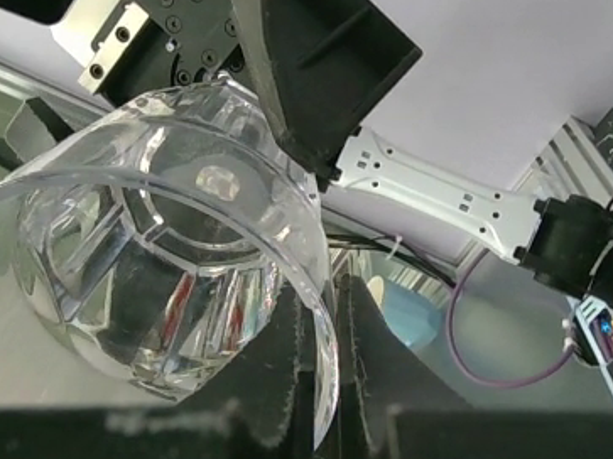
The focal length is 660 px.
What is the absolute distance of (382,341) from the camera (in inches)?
3.87

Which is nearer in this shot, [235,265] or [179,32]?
[235,265]

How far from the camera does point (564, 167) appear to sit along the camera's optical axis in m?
0.85

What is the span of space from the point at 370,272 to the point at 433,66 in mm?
346

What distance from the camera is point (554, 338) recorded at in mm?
746

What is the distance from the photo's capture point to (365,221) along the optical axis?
3.264 feet

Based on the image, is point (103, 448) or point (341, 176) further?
point (341, 176)

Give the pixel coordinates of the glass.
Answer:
(129, 272)

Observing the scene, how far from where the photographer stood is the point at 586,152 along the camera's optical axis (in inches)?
32.33

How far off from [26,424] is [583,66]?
0.92m

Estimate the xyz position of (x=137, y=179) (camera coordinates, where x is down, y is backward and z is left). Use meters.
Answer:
(-0.009, -0.123, 0.031)

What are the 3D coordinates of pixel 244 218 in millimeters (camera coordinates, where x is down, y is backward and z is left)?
(-2, -123, 11)

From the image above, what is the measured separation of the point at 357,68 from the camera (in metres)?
0.21

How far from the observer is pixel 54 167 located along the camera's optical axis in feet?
0.40

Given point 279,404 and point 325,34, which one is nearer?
point 279,404

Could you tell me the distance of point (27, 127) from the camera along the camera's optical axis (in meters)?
0.26

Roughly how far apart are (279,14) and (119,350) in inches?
4.14

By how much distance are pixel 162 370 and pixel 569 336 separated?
0.64m
